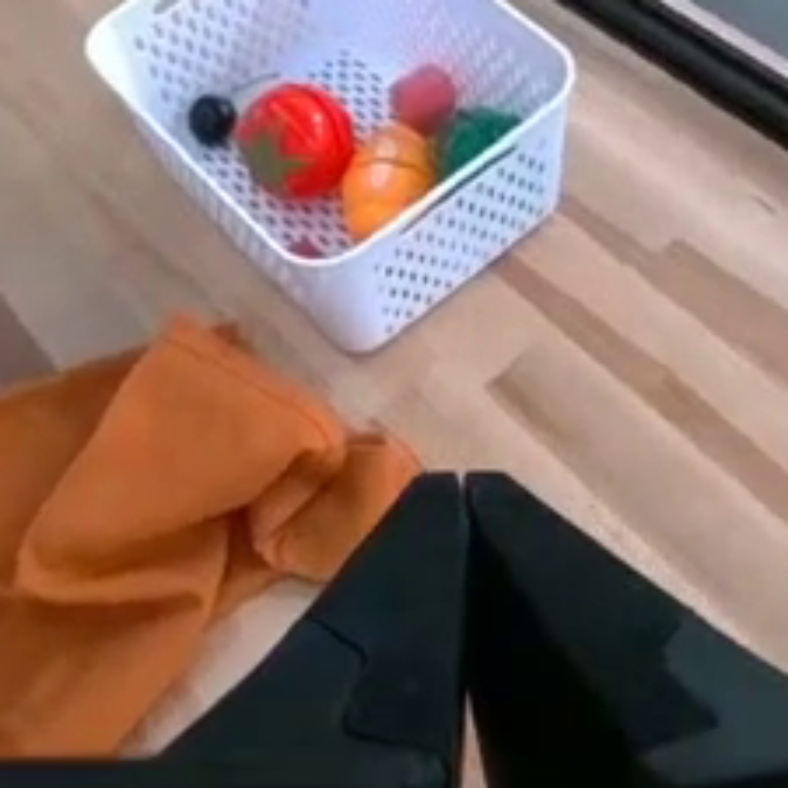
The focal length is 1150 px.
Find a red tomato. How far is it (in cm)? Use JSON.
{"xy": [292, 134], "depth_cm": 51.7}
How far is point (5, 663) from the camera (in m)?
0.438
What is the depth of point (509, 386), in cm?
48.4
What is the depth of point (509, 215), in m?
0.497
